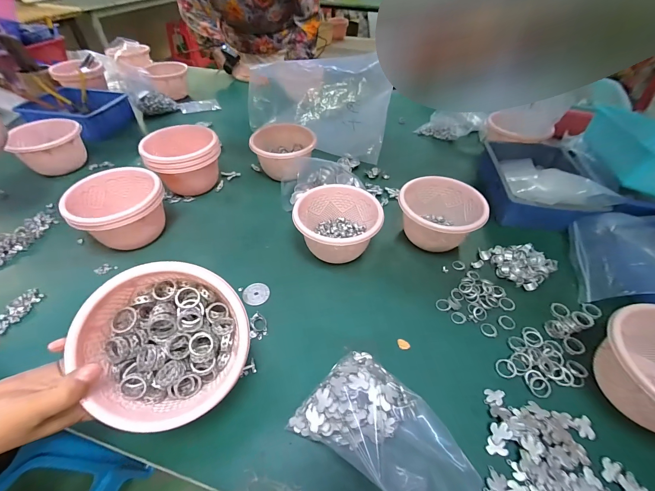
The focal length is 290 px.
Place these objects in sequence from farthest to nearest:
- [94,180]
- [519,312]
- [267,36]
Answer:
[267,36]
[94,180]
[519,312]

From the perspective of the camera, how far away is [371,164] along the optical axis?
74.7 cm

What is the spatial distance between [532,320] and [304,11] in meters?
1.223

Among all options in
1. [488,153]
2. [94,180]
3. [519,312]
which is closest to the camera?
[519,312]

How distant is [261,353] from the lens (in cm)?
41.9

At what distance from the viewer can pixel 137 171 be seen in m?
0.555

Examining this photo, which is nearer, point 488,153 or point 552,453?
point 552,453

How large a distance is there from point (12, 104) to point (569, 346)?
4.703 feet

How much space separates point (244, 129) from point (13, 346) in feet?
2.303

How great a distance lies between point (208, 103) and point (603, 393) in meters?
1.148

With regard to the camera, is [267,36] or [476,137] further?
[267,36]

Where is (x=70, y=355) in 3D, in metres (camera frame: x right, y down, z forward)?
(-0.224, 0.096, 0.255)

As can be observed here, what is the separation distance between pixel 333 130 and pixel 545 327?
24.64 inches

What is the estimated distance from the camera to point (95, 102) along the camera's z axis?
0.893 metres

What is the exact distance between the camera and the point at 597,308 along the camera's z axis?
0.461 metres

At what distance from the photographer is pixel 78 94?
34.65 inches

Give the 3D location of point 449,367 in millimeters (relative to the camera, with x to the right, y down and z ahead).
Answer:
(169, 169, 407)

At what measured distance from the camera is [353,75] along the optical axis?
725mm

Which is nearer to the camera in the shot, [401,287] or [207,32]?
[401,287]

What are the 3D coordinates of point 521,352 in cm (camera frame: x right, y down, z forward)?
(27.3, 15.0, 41.2)

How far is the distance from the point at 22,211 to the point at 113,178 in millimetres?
318

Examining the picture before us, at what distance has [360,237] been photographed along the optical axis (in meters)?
0.446

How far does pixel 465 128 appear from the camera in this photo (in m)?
0.808
